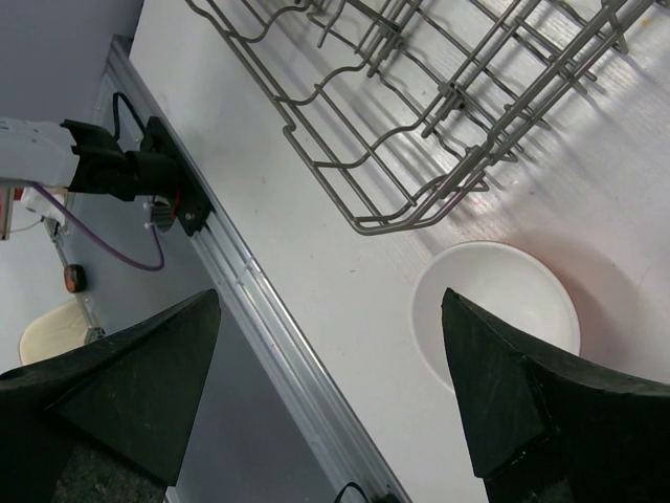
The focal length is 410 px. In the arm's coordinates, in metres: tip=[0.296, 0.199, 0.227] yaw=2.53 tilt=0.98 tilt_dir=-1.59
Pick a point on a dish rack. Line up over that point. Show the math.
Dish rack: pixel (468, 107)
Where the gripper would land: (498, 255)
Gap right in the picture ≈ -0.043 m
Gap up in the picture ≈ 0.110 m
Picture right, in the arm's axes = (cos(yaw), sin(yaw)) = (cos(2.53), sin(2.53)) = (-0.819, 0.574)
Picture up, in the arm's axes = (-sin(yaw), cos(yaw)) = (-0.574, -0.819)
Move = gap right · picture right + gap up · picture up = -0.043 · (-0.819, 0.574) + 0.110 · (-0.574, -0.819) = (-0.028, -0.115) m
Target = tip + move = (0.296, 0.199) + (-0.028, -0.115) = (0.268, 0.084) m
Length of the move = √((-0.028)² + (-0.115)²) = 0.118 m
Lined up to begin with (within 0.02 m)? 0.118 ≥ 0.02, so no
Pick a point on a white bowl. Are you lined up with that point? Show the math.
White bowl: pixel (496, 275)
Where the gripper would land: (498, 255)
Gap right in the picture ≈ -0.013 m
Gap up in the picture ≈ -0.020 m
Picture right, in the arm's axes = (cos(yaw), sin(yaw)) = (cos(2.53), sin(2.53)) = (-0.819, 0.574)
Picture up, in the arm's axes = (-sin(yaw), cos(yaw)) = (-0.574, -0.819)
Move = gap right · picture right + gap up · picture up = -0.013 · (-0.819, 0.574) + (-0.020) · (-0.574, -0.819) = (0.022, 0.009) m
Target = tip + move = (0.296, 0.199) + (0.022, 0.009) = (0.318, 0.208) m
Length of the move = √(0.022² + 0.009²) = 0.024 m
Lined up (within 0.02 m)? 0.024 ≥ 0.02, so no
